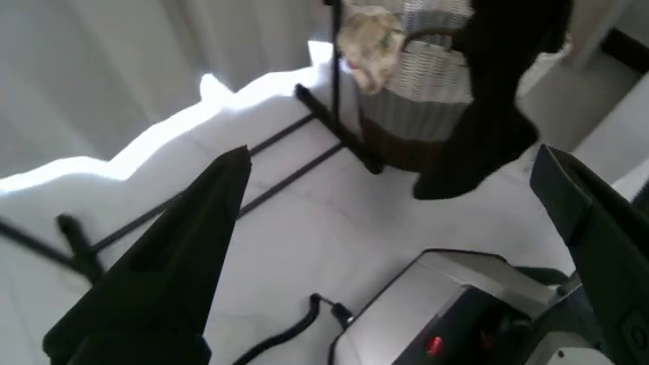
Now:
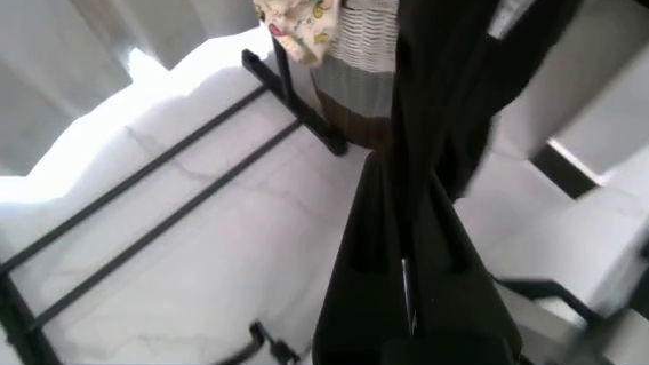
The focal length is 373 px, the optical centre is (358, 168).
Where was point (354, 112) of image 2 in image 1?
[394, 135]
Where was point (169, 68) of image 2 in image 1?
[234, 92]
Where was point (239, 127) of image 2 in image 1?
[290, 146]
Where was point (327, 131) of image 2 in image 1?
[366, 152]
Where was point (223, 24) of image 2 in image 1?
[283, 62]
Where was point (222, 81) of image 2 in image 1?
[277, 107]
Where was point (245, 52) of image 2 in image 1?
[297, 85]
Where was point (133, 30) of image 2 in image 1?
[213, 60]
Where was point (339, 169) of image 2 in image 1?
[375, 185]
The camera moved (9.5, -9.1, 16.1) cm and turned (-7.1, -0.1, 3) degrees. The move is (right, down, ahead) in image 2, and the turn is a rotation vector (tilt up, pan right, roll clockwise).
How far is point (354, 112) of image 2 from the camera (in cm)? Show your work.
Same point in image 1: (394, 135)
Lens distortion: small
Without the rotation = (394, 135) rotated by (7.1, 0.1, -3) degrees = (392, 86)
Disparity in x = 392 - 354 = 38 px
Pixels from centre = 392 - 358 = 34 px
Depth = (focal length * move right - pixels from centre * move ahead) / disparity = (373 * 9.5 - 34 * 16.1) / 38 = (3543.5 - 547.4) / 38 = 2996.1 / 38 = 78.8 cm
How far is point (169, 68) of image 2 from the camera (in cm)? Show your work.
Same point in image 1: (234, 92)
Lens distortion: small
Without the rotation = (234, 92) rotated by (7.1, 0.1, -3) degrees = (226, 49)
Disparity in x = 226 - 169 = 57 px
Pixels from centre = 226 - 358 = -132 px
Depth = (focal length * move right - pixels from centre * move ahead) / disparity = (373 * 9.5 - (-132) * 16.1) / 57 = (3543.5 - (-2125.2)) / 57 = 5668.7 / 57 = 99.5 cm
